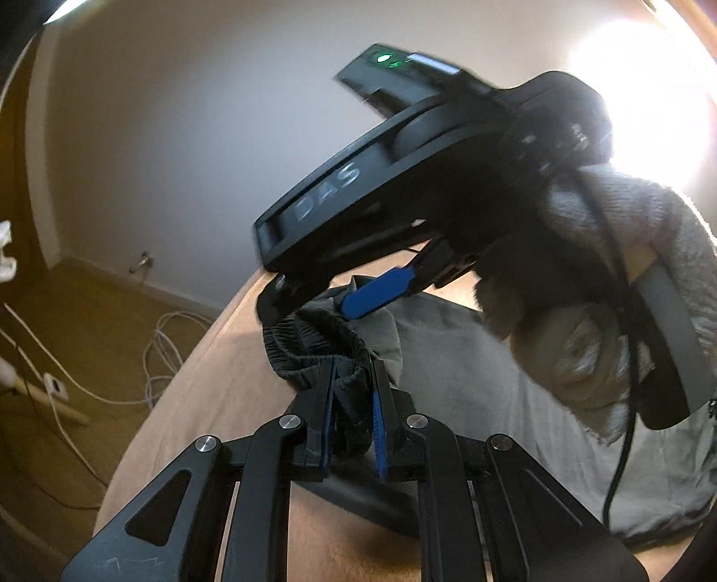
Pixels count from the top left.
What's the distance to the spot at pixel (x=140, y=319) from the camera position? Its depth is about 53.7 cm.
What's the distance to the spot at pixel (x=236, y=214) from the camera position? Its depth is about 45.8 cm.
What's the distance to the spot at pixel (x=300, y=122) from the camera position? Its depth is about 35.3 cm.
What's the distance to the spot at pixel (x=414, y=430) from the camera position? Its depth is about 7.2 cm.
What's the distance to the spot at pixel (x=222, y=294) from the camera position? Its depth is about 57.3 cm.
